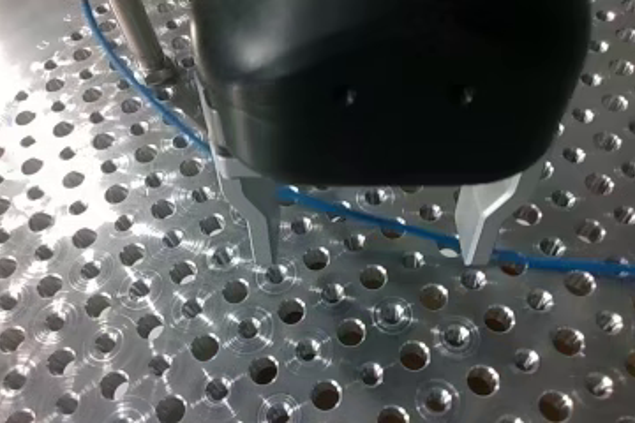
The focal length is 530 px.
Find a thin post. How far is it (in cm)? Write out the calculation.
Pixel: (134, 36)
Edge pixels: (128, 45), (154, 33)
Span in pixels = √((154 - 128)² + (45 - 33)²) = 29 px
Real span ≈ 1.1 cm
Depth = focal length × real span / span in pixels = 530 × 1.1 / 29 = 20.1 cm
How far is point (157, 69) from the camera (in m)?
0.225
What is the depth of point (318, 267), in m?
0.184
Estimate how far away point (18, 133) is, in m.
0.221
